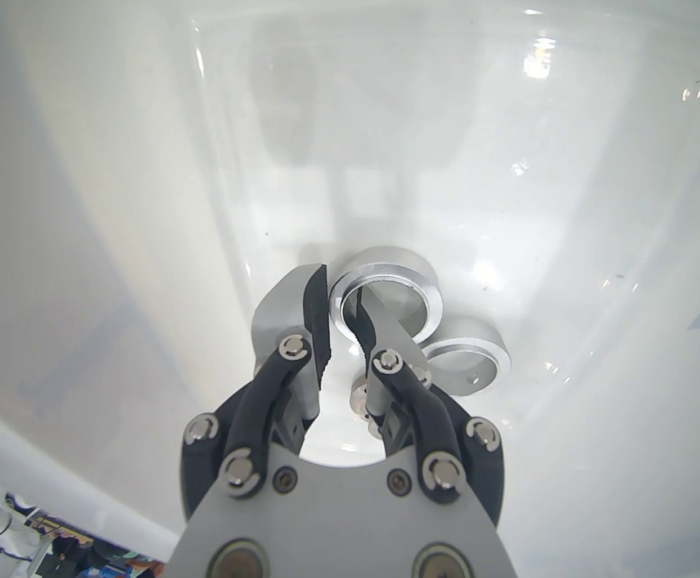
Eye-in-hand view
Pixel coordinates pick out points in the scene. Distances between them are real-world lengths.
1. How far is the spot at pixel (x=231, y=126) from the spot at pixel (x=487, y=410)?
20.7 centimeters
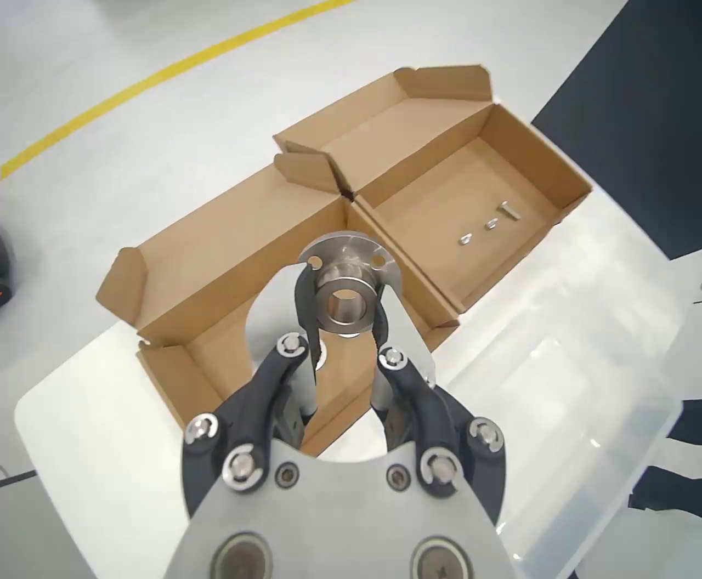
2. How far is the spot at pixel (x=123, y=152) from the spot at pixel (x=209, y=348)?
145.5 centimeters
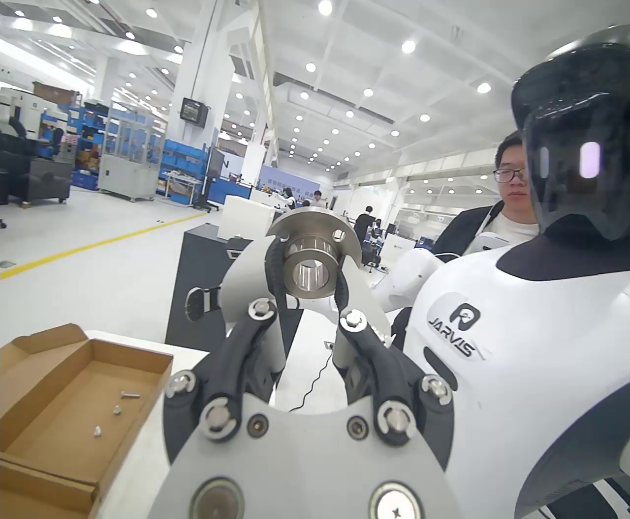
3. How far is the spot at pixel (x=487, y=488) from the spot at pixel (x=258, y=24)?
686.7 centimeters
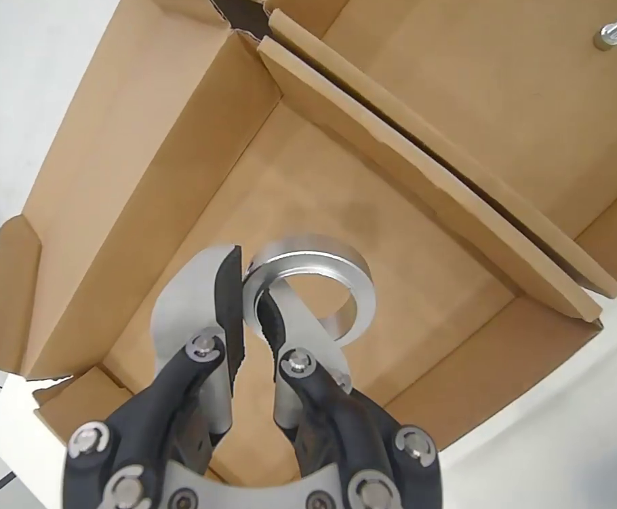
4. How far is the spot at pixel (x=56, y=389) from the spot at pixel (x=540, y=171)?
39.6 centimeters
